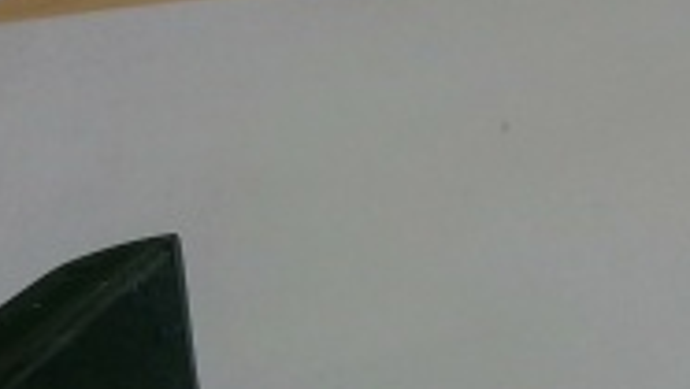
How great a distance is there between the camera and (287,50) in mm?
359

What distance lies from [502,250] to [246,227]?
3.22 inches

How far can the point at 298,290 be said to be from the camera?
0.241 meters

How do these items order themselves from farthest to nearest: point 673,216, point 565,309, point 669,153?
point 669,153
point 673,216
point 565,309

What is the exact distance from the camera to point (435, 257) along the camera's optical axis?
245 millimetres

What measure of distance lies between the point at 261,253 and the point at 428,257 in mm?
51

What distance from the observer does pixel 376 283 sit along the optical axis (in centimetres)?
23.9

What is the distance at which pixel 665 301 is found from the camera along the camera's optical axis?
0.217m

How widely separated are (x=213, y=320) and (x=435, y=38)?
0.175 meters

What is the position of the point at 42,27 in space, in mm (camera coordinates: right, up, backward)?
(-131, 73, -397)

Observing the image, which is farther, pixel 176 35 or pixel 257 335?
pixel 176 35

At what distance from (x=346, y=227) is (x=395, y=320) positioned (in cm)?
4.5

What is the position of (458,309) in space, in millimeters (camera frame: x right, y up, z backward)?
(32, -33, -226)

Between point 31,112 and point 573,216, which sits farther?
point 31,112

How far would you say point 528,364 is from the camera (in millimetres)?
206

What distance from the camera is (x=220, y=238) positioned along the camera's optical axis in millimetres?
264

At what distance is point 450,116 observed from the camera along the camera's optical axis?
0.305 m

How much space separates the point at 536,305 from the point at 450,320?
0.98 inches

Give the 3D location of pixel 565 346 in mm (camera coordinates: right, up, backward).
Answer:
(59, -41, -209)

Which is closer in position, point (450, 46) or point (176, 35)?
point (450, 46)

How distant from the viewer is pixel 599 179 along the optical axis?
0.264 m

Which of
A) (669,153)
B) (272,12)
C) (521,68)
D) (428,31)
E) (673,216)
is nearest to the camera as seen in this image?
(673,216)

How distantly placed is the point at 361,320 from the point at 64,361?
159mm
